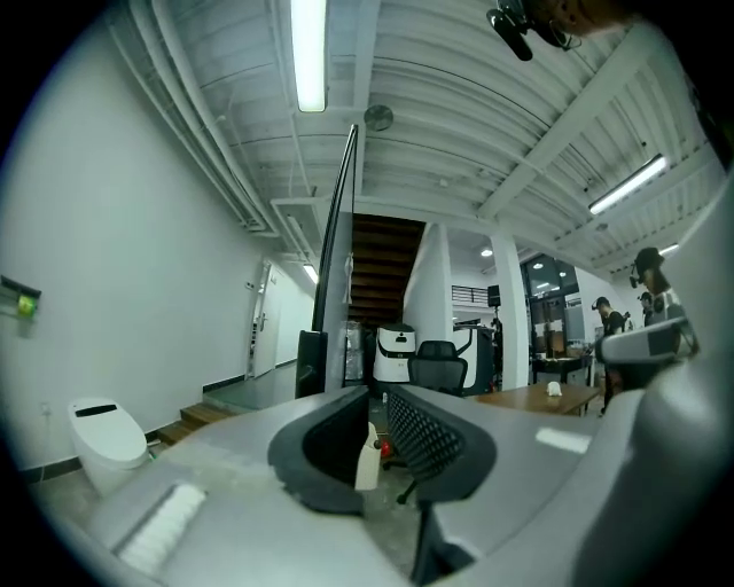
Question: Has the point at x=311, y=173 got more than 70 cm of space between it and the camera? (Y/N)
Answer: Y

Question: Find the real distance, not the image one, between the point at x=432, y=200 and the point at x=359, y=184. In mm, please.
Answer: Around 892 mm.

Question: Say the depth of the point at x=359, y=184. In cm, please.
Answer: Approximately 160.3 cm.

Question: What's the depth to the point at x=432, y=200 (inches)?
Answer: About 72.7 in from the camera.

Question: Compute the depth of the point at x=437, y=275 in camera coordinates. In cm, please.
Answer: I'd estimate 202.4 cm.

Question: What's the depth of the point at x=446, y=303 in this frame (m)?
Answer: About 1.818 m.

